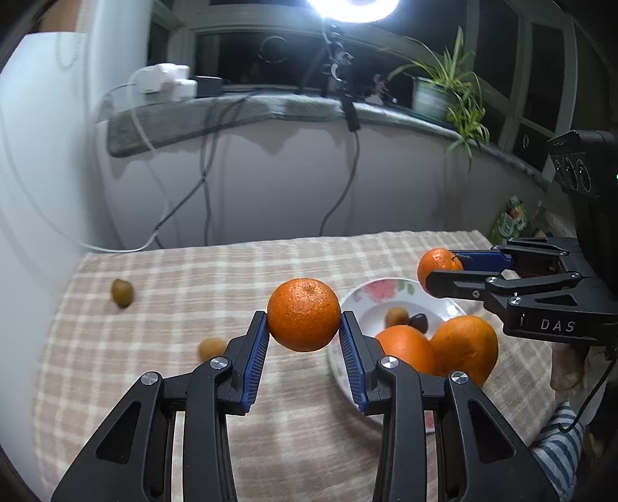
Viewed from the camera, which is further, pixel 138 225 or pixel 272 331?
pixel 138 225

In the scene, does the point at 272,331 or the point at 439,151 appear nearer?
the point at 272,331

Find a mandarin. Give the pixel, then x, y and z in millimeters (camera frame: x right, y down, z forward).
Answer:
(304, 314), at (0, 26, 103)

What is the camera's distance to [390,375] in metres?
0.070

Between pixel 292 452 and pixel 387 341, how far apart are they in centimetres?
12.1

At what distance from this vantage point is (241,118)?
1.102 feet

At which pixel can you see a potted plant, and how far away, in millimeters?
(452, 85), 360 millimeters

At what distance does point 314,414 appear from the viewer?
0.172 meters

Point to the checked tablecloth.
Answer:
(216, 278)

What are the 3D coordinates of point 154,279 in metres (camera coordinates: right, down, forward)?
(-0.194, 0.030, 0.263)

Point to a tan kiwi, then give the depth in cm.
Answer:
(211, 348), 18.9 cm

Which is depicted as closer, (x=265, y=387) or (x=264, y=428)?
(x=264, y=428)

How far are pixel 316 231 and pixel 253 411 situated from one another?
1.385ft

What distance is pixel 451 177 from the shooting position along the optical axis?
1.697ft

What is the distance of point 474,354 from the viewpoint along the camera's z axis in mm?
147

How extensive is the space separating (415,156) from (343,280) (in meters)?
0.360

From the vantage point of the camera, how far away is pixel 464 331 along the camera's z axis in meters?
0.161

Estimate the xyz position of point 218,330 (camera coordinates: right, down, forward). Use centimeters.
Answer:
(-8.8, 7.7, 22.6)

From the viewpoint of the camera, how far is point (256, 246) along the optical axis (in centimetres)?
33.2

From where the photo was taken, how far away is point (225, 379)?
0.235ft

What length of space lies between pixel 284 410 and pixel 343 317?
4.88 inches

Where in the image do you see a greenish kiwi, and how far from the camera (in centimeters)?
[123, 292], 21.6 centimeters
